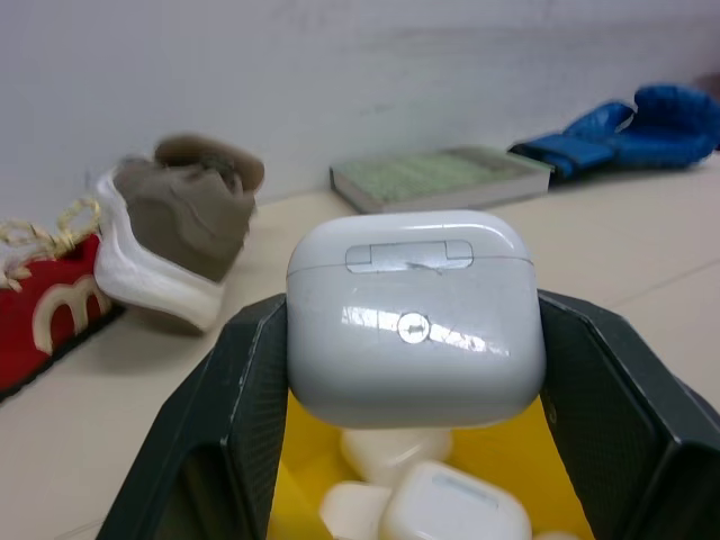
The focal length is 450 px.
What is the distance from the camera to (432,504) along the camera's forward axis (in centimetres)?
17.1

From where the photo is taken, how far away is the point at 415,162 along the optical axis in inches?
27.31

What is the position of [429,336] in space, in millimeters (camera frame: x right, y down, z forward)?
(13, 13, 88)

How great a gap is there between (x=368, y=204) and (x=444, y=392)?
49.7cm

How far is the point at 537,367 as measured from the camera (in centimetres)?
8.6

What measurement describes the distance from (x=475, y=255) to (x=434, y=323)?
0.055 ft

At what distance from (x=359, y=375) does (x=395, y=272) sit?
2.2cm

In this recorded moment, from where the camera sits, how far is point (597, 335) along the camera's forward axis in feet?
0.24

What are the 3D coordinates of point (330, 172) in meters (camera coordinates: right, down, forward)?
(-0.048, -0.156, 0.695)

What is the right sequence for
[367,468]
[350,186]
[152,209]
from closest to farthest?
[367,468] < [152,209] < [350,186]

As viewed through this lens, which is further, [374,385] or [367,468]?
[367,468]

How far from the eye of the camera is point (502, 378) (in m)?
0.08

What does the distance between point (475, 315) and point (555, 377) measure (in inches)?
0.77

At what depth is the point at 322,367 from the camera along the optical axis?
8.7cm

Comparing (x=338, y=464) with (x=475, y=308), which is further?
(x=338, y=464)

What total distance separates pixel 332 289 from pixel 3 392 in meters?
0.31

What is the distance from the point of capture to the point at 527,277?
0.09 metres

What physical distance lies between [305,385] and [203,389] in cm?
2.6

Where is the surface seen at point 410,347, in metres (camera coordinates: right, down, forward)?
(0.010, 0.015, 0.087)

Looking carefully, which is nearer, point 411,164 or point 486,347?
point 486,347

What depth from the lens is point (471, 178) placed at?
0.61 meters

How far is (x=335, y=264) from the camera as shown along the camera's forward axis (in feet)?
0.31

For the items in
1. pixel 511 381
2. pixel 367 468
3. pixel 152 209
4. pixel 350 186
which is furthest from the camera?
pixel 350 186
